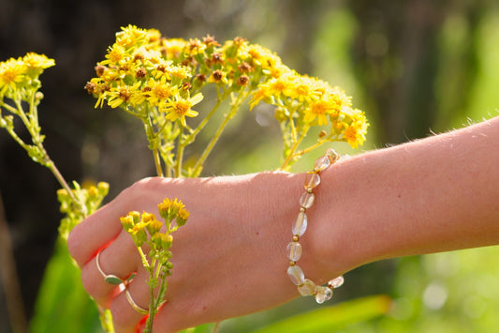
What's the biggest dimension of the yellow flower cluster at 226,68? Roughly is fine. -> about 12 cm
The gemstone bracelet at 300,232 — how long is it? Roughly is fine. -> about 6 cm
